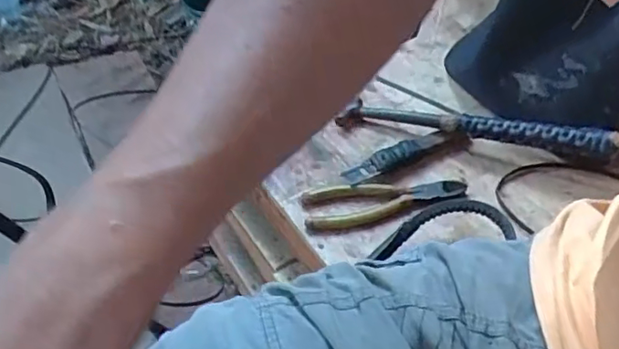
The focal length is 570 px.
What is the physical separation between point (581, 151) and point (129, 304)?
53.2 centimetres

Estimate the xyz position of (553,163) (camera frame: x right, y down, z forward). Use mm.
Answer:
(263, -11, 616)

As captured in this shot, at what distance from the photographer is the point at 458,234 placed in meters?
0.576

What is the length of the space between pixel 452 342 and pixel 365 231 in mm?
228

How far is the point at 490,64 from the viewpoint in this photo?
64.5 centimetres

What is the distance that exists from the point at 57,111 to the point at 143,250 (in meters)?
1.224

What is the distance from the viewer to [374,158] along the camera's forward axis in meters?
0.624

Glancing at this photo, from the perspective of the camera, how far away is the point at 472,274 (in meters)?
0.382

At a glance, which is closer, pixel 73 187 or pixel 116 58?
pixel 73 187

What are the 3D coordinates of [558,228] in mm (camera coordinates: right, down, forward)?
(176, 38, 403)

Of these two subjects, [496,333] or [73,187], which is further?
[73,187]

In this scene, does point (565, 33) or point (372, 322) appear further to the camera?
point (565, 33)

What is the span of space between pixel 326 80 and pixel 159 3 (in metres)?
1.807

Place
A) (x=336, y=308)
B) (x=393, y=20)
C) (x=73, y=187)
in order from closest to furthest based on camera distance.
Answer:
1. (x=393, y=20)
2. (x=336, y=308)
3. (x=73, y=187)

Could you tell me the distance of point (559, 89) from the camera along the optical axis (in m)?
0.606

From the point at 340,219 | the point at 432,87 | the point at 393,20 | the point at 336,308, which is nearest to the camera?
the point at 393,20

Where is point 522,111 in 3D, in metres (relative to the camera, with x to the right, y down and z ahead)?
(0.234, -0.069, 0.628)

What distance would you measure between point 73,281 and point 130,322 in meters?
0.019

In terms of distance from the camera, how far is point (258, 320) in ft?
1.244

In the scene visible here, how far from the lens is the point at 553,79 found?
2.008 feet

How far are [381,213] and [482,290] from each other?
0.222 metres

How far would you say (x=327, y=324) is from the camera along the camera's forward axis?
1.208 feet

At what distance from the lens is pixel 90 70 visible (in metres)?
1.365
